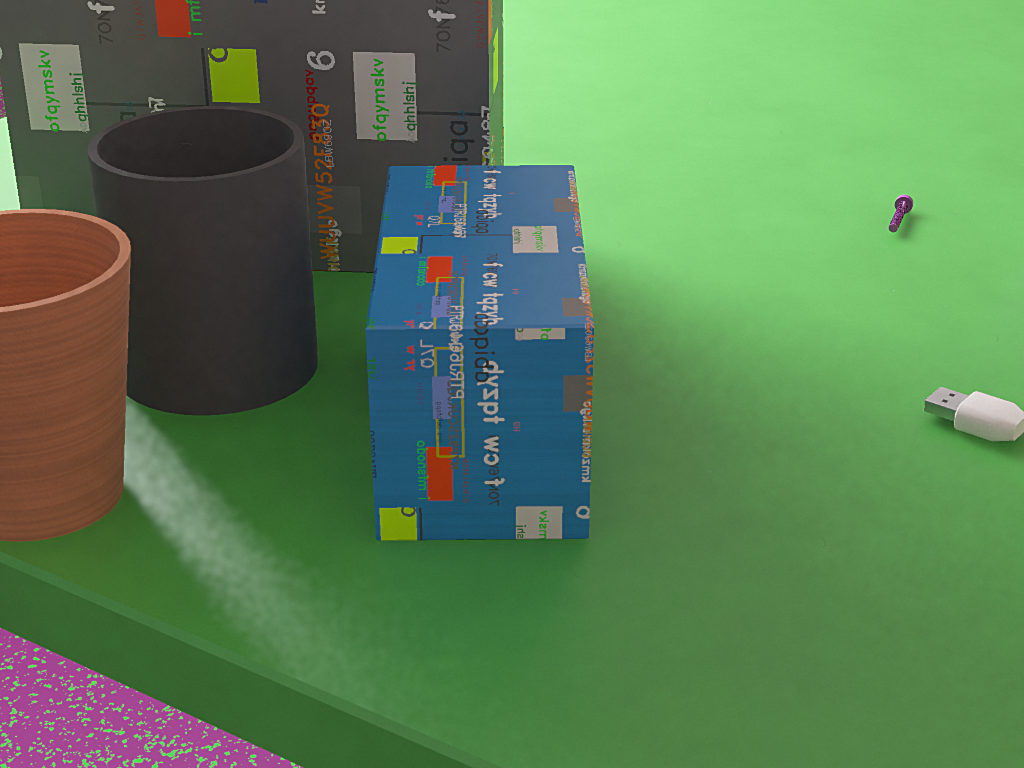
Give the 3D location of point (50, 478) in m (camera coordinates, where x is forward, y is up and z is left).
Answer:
(0.491, -0.027, 0.134)

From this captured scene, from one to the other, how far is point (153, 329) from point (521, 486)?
144 millimetres

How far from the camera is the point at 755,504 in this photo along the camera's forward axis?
0.519 m

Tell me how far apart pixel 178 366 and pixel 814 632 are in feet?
0.750

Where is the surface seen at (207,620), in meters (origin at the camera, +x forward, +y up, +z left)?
(0.467, -0.065, 0.084)

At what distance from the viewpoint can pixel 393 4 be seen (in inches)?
24.20

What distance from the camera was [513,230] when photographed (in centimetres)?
52.6

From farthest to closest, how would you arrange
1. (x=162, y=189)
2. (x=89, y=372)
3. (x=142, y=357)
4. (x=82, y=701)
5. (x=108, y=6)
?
(x=82, y=701)
(x=108, y=6)
(x=142, y=357)
(x=162, y=189)
(x=89, y=372)

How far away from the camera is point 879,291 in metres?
0.652

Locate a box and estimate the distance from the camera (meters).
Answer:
[480,356], 0.472 meters

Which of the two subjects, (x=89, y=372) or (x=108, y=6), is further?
(x=108, y=6)

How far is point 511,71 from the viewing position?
890mm

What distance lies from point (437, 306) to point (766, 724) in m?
0.147

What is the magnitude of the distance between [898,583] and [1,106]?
2.423m

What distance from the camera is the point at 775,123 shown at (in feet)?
2.686

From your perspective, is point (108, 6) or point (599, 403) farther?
point (108, 6)

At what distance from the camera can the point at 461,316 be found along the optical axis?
1.550 ft

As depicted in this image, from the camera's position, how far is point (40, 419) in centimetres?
47.8

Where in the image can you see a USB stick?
(978, 414)
